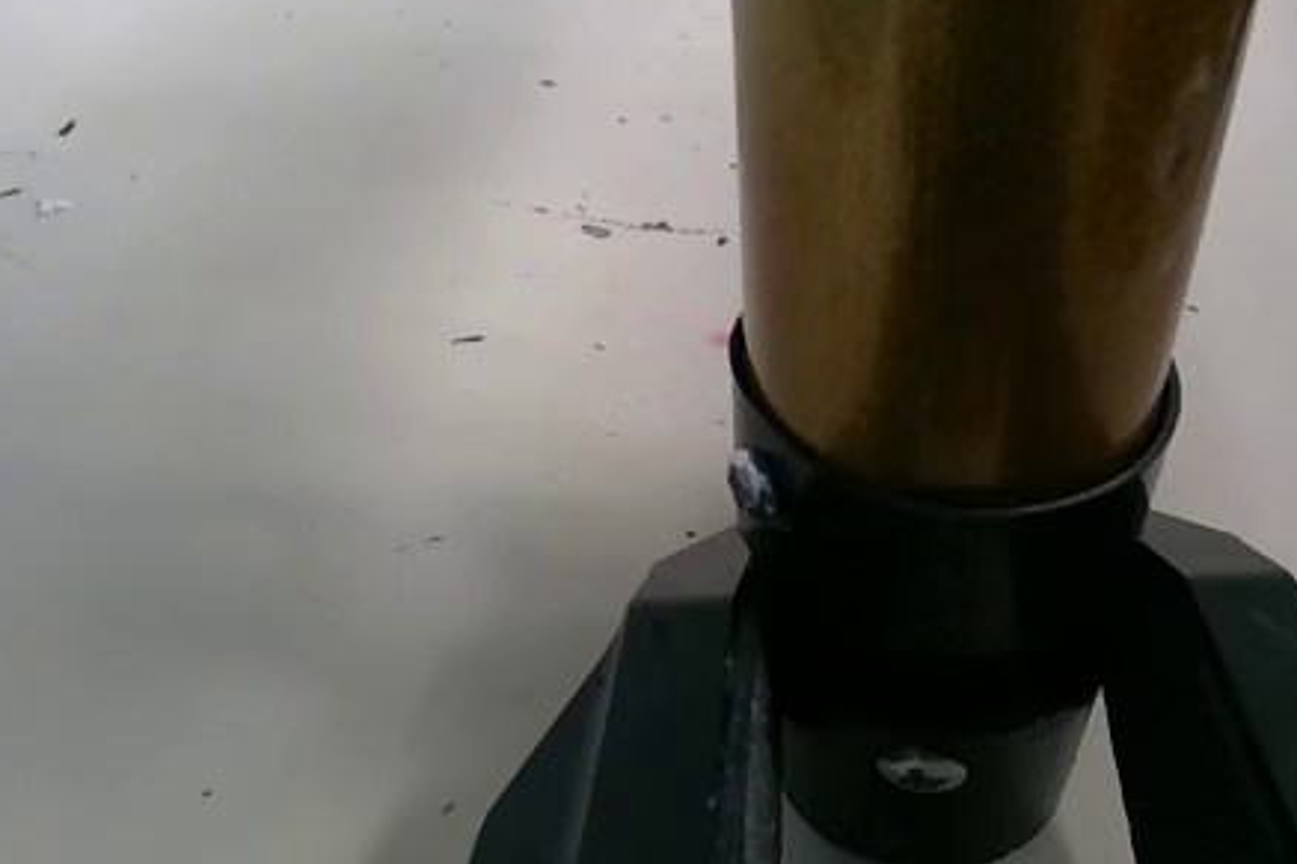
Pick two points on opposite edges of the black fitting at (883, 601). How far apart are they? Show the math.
Real size ≈ 2.6 cm
Edges: (746, 587), (1118, 627)
Apparent size = √((1118 - 746)² + (627 - 587)²) = 374 px
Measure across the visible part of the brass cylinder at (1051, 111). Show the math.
Real size ≈ 2.6 cm
Edges: (740, 111), (1227, 111)
Apparent size = 1227 - 740 = 487 px
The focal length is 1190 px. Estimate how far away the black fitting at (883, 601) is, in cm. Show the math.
Depth = focal length × real size / apparent size = 1190 × 2.6 / 374 = 8.3 cm
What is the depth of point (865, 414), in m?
0.069
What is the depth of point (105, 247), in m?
0.147
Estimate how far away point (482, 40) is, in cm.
18.1
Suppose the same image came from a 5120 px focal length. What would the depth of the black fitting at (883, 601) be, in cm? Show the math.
Depth = focal length × real size / apparent size = 5120 × 2.6 / 374 = 35.6 cm
